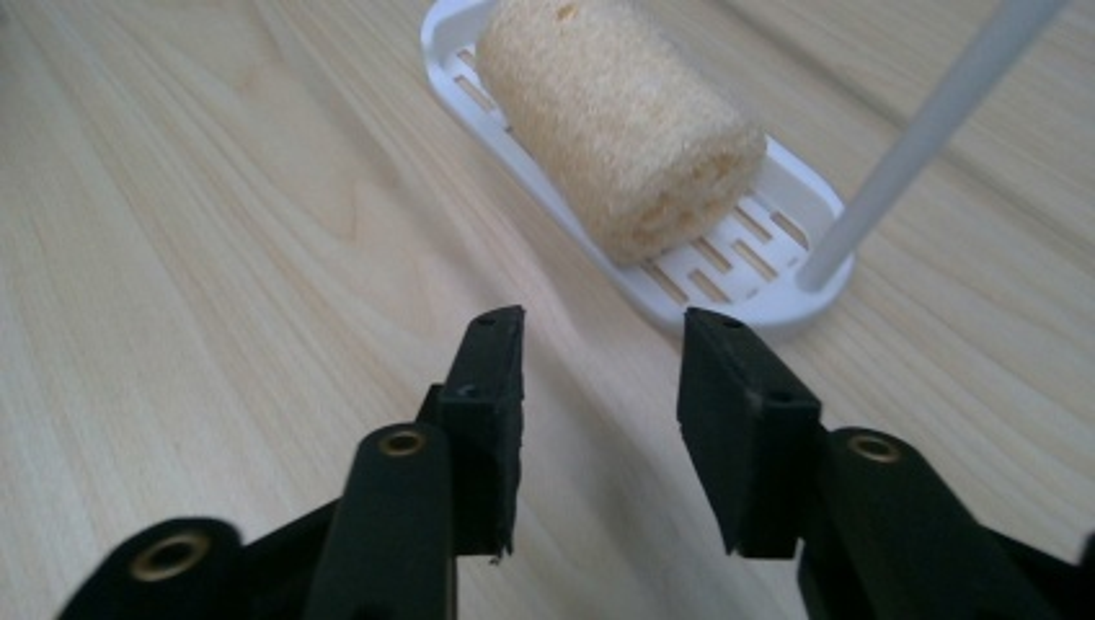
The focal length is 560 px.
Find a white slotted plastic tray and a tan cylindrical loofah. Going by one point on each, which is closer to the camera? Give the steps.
White slotted plastic tray: at (724, 275), depth ≈ 16.4 cm
Tan cylindrical loofah: at (636, 135), depth ≈ 12.9 cm
Depths: 12.9 < 16.4
Closer to the camera: tan cylindrical loofah
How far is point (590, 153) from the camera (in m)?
0.135
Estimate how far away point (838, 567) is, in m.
0.065
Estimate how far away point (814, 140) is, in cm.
19.5
